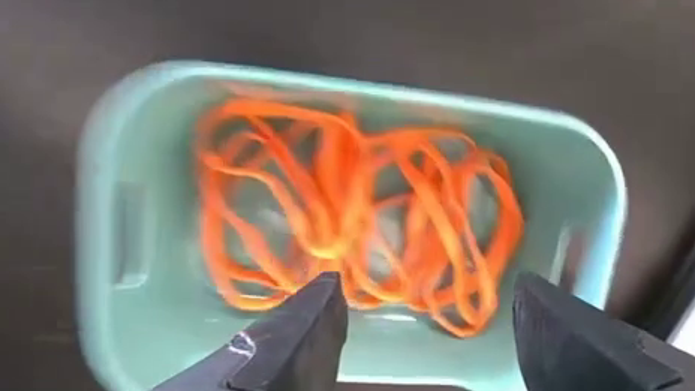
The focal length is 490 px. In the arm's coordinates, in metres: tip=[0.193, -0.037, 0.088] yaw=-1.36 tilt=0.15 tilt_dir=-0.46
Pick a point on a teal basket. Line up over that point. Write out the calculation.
Teal basket: at (348, 226)
Where the gripper would land: (398, 214)
Gap right in the picture: about -0.020 m
Gap up in the picture: about -0.001 m
Picture right, in the arm's axes = (cos(yaw), sin(yaw)) = (cos(-1.36), sin(-1.36)) = (0.209, -0.978)
Picture up, in the arm's axes = (-sin(yaw), cos(yaw)) = (0.978, 0.209)
Move = gap right * picture right + gap up * picture up = -0.020 * (0.209, -0.978) + (-0.001) * (0.978, 0.209) = (-0.005, 0.019) m
Target = tip + move = (0.193, -0.037) + (-0.005, 0.019) = (0.188, -0.018) m
Length of the move = sqrt((-0.005)^2 + 0.019^2) = 0.01965 m
Lined up already (within 0.02 m)? 0.01965 < 0.02, so yes
